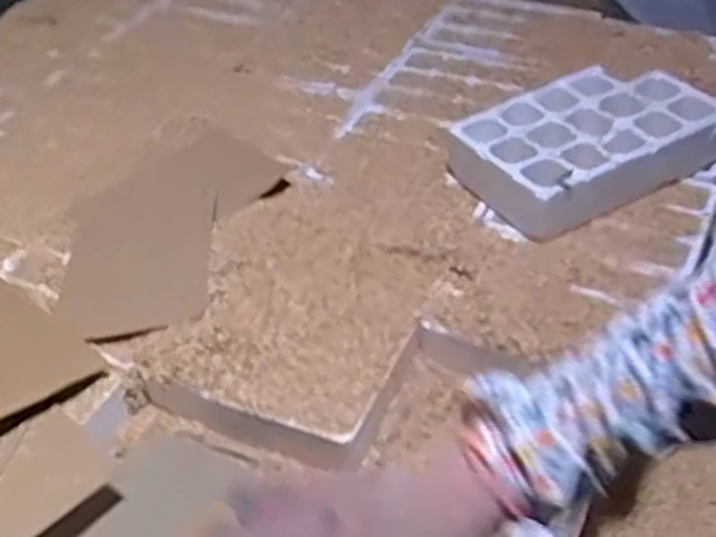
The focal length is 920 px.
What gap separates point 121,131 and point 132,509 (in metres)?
0.621

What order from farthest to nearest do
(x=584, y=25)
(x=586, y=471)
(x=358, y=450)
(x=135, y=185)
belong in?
(x=584, y=25), (x=135, y=185), (x=358, y=450), (x=586, y=471)

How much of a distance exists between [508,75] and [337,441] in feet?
2.265

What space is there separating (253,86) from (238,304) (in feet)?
1.658

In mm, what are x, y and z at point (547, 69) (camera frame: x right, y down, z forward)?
(274, -289, 1337)

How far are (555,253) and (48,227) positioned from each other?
61.4cm

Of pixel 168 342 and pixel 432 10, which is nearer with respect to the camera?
pixel 168 342

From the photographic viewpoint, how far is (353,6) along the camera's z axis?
5.040 ft

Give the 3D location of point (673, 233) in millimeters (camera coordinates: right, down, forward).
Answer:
(355, -39, 1046)

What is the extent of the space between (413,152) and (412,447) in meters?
0.439

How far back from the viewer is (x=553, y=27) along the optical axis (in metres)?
1.393

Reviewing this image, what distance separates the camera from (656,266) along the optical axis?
3.329 ft

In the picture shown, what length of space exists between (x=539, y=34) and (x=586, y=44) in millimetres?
74

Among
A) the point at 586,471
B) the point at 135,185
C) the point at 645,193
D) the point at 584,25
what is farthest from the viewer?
the point at 584,25

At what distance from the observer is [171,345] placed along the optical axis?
92.8cm

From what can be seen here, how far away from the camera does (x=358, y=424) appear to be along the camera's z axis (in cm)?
86.4

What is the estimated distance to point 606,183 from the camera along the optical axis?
103.1 centimetres

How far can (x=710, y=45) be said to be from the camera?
130.8 centimetres

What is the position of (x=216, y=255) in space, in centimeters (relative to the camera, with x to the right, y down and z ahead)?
(-15.7, -1.5, 101.2)

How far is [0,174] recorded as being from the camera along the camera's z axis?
1.225m

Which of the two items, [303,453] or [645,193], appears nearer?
[303,453]

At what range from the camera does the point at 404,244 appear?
104.4 cm

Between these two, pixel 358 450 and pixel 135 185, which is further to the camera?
pixel 135 185
